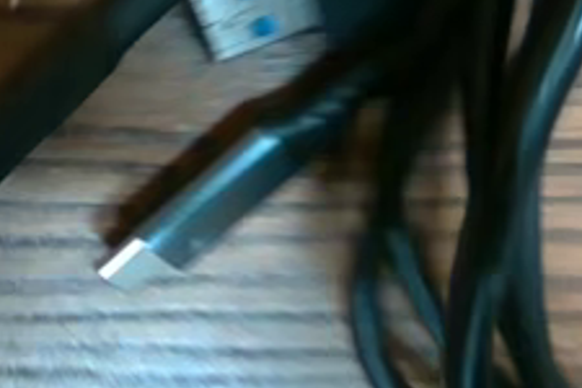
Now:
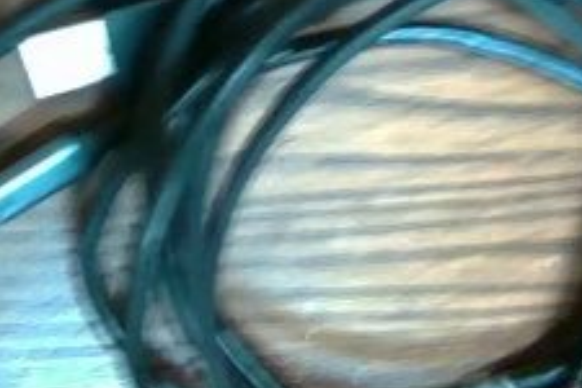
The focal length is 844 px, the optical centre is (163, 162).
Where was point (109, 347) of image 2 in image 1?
[338, 351]
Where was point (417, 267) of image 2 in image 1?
out of view
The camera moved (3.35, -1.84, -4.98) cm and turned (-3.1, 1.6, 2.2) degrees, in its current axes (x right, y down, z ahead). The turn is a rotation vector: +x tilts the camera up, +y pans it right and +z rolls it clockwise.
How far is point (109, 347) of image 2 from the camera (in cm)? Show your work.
Same point in image 1: (338, 351)
Lens distortion: small
Without the rotation = (338, 351) rotated by (3.1, -1.6, -2.2) degrees = (318, 296)
Disparity in x = 318 - 109 = 209 px
Pixels from centre = 318 - 163 = 155 px
Depth = (focal length * move right - pixels from centre * move ahead) / disparity = (844 * 3.35 - 155 * (-4.98)) / 209 = (2827.4 - (-771.9)) / 209 = 3599.3 / 209 = 17.2 cm
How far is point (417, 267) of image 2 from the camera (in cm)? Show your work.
Same point in image 1: out of view, so can't triangulate
Depth: about 17.7 cm
